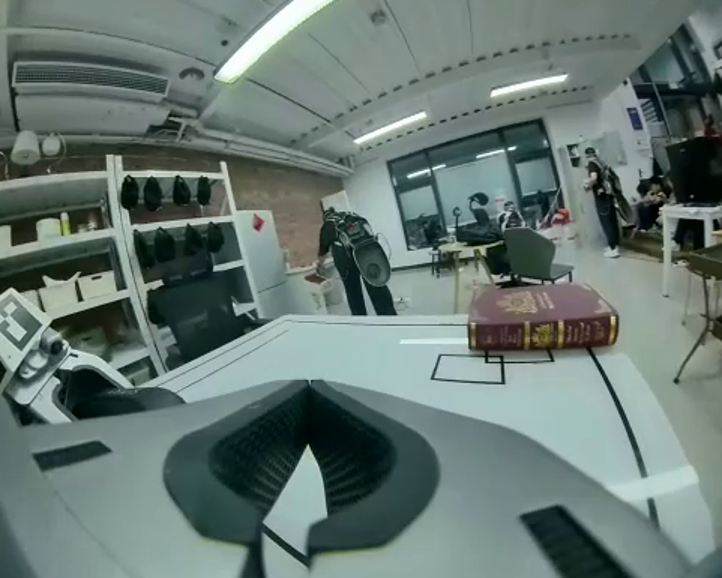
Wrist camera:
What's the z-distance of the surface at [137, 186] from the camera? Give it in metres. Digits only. 0.972
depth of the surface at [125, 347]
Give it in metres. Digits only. 1.093
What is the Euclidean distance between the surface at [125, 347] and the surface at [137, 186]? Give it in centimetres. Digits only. 119.2
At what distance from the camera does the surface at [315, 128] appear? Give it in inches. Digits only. 124.6
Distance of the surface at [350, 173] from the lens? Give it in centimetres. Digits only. 487.3
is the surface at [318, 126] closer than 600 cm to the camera Yes
